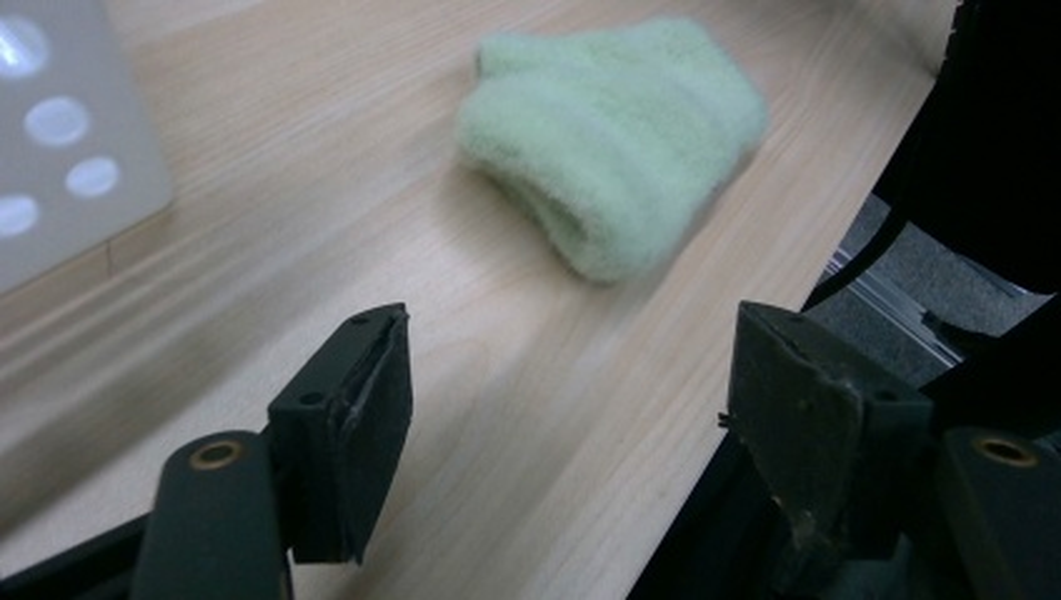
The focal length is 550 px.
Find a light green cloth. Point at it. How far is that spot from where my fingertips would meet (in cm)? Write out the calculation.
Where the fingertips would meet: at (576, 336), depth ≈ 11.4 cm
Light green cloth: at (614, 118), depth ≈ 15.1 cm
Ahead = object depth − fingertip depth = 15.1 − 11.4 = 3.7 cm
Right of the fingertips ≈ 1.4 cm
Down from the fingertips ≈ -5.8 cm
Straight-line distance = √(ahead² + right² + down²) = √(3.7² + 1.4² + (-5.8)²) = 7.0 cm
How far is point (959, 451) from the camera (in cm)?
6.1
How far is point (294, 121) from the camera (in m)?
0.152
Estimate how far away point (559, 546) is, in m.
0.120
